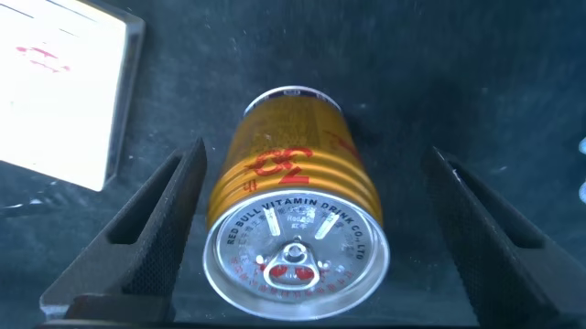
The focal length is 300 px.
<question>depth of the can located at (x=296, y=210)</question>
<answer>Approx. 8.9 cm</answer>
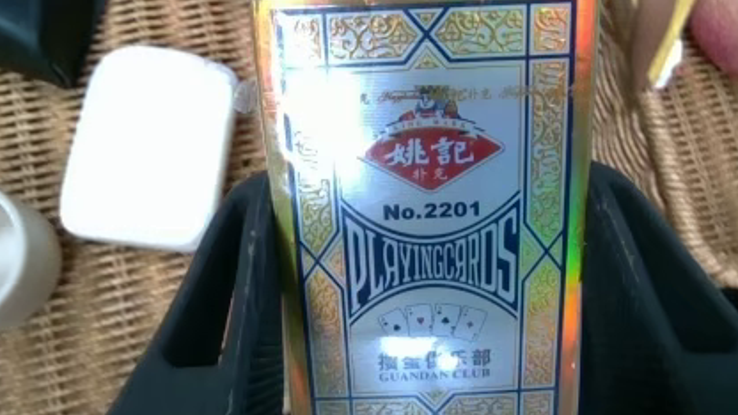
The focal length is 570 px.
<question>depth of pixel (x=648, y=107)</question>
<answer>Approx. 23.3 cm</answer>
